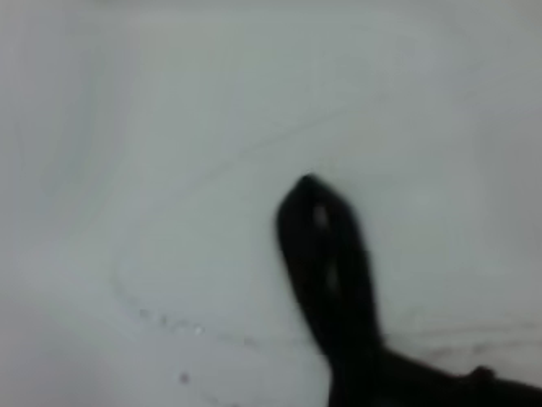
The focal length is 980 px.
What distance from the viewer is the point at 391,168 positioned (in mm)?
238

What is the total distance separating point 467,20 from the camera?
0.251m

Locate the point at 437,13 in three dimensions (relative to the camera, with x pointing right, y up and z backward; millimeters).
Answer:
(42, 48, -252)

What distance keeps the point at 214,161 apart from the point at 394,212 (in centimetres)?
4.6

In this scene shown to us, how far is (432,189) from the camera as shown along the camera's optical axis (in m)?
0.236

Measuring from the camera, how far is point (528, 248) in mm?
230

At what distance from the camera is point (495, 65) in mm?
245

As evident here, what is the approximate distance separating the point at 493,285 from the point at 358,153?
0.148 ft

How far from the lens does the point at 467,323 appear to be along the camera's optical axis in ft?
0.738

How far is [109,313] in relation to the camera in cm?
23.2

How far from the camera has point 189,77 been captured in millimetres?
251

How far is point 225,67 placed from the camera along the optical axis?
0.823 ft

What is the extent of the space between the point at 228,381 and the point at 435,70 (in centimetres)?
9.2

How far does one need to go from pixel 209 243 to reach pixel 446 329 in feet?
0.195

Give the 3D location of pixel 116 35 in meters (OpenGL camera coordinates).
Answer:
(-0.040, 0.044, -0.256)

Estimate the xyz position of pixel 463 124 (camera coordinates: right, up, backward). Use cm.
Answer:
(4.7, 1.9, -24.1)

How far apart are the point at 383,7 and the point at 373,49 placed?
0.012m

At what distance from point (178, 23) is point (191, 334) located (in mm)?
82
